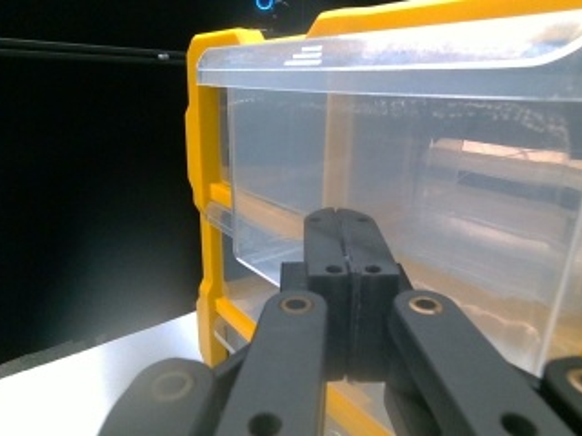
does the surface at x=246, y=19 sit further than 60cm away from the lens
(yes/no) yes
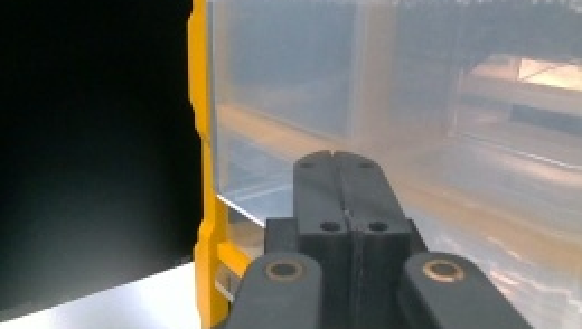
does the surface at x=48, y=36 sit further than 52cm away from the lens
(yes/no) yes
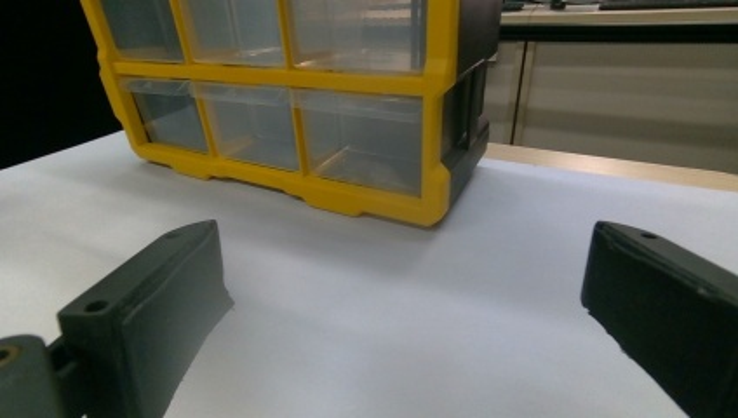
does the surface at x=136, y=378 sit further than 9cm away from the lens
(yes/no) no
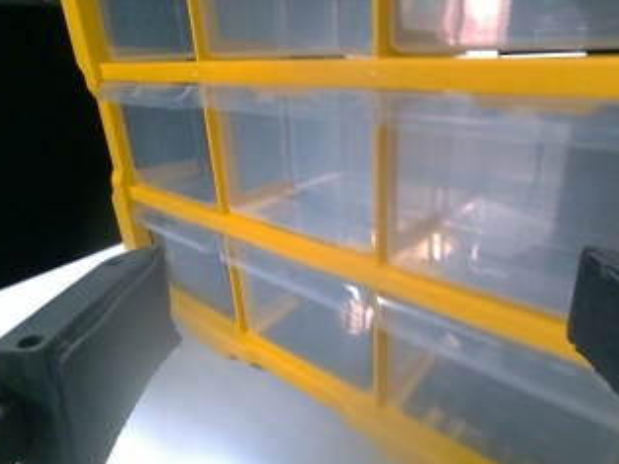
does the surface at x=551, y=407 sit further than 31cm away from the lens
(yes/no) no
